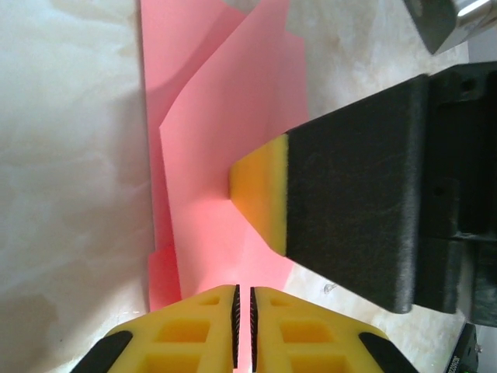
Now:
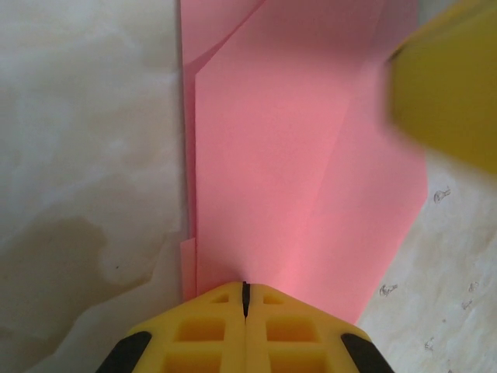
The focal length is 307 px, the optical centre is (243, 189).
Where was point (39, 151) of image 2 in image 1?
[20, 239]
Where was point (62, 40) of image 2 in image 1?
[59, 159]
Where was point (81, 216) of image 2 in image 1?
[41, 294]
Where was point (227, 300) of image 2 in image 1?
on the gripper
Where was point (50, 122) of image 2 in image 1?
[35, 217]
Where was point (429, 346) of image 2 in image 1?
out of view
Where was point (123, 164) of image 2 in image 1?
[85, 252]
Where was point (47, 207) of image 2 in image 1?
[14, 285]
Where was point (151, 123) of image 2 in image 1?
[113, 222]
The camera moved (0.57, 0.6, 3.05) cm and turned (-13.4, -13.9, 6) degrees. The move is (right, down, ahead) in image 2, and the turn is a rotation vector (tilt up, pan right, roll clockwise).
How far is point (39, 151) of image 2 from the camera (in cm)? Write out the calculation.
Match in image 1: (20, 239)
Lens distortion: small
With the camera's turn undone = (20, 239) rotated by (13.4, 13.9, -6) degrees = (123, 181)
Parallax in x = 123 - 39 = 84 px
Pixels from centre = 123 - 243 = -120 px
Depth = (focal length * move right - pixels from centre * move ahead) / parallax = (307 * 0.57 - (-120) * 3.05) / 84 = (174.99 - (-366)) / 84 = 540.99 / 84 = 6.4 cm
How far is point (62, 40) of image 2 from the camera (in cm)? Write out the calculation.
Match in image 1: (59, 159)
Lens distortion: small
With the camera's turn undone = (59, 159) rotated by (13.4, 13.9, -6) degrees = (138, 106)
Parallax in x = 138 - 62 = 76 px
Pixels from centre = 138 - 243 = -105 px
Depth = (focal length * move right - pixels from centre * move ahead) / parallax = (307 * 0.57 - (-105) * 3.05) / 76 = (174.99 - (-320.25)) / 76 = 495.24 / 76 = 6.5 cm
